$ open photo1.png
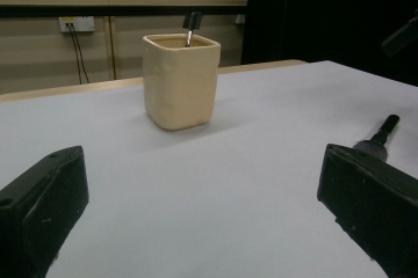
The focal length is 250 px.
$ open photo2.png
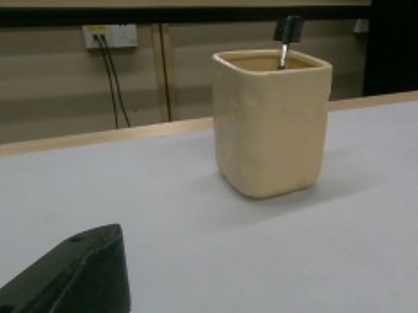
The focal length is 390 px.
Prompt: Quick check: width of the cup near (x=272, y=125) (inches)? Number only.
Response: 4

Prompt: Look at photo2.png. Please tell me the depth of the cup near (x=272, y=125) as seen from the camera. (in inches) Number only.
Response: 12

